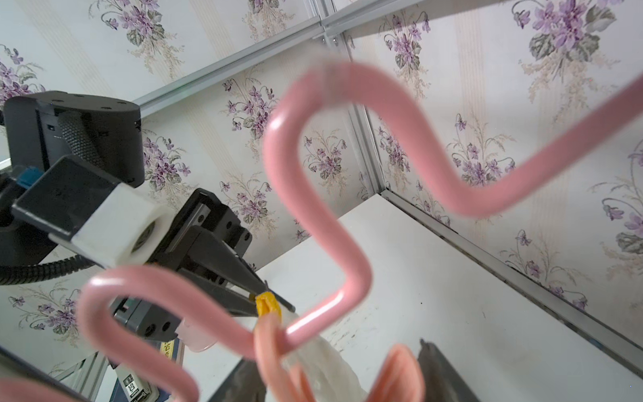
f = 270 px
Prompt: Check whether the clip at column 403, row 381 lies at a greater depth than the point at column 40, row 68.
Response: No

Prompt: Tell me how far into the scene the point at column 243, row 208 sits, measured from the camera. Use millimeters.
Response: 677

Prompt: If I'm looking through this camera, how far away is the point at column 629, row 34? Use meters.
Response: 0.212

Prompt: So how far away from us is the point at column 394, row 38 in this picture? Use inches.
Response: 17.8

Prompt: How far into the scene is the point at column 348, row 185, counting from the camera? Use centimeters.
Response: 75.5

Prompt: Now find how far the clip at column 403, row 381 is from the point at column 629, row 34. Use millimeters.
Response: 325

